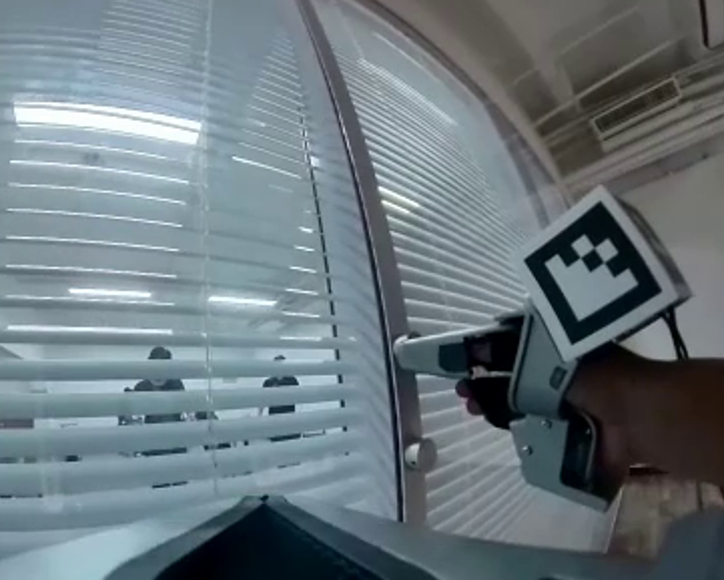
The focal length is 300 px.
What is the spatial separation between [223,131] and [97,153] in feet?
0.370

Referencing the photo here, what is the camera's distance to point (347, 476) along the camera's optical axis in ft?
0.716

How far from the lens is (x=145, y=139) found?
19.7 centimetres

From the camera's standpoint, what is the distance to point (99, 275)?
0.475 ft

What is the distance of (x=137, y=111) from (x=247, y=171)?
110mm

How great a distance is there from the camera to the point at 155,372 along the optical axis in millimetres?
149

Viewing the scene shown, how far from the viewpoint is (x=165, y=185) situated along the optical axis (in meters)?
0.196

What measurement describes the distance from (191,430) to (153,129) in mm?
241

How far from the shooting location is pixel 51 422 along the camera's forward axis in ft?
0.309

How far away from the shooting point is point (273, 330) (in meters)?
0.221

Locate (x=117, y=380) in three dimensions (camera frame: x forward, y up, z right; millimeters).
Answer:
(130, -48, -139)

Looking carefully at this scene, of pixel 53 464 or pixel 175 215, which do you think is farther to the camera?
pixel 175 215

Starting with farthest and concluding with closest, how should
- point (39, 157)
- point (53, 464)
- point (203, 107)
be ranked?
point (203, 107)
point (39, 157)
point (53, 464)

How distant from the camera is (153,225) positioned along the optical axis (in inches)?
7.10

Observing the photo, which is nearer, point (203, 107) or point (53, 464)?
point (53, 464)

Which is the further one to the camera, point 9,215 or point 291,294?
point 291,294

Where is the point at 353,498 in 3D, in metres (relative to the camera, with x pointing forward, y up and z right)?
(0.214, -0.168, 0.003)

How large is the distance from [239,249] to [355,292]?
114 mm

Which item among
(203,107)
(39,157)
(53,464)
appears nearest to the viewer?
(53,464)

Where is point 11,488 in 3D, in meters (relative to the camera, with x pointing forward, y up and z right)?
(0.063, -0.097, -0.175)

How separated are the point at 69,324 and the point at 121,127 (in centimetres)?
16.8

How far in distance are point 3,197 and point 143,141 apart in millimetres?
115

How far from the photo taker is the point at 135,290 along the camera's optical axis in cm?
15.9
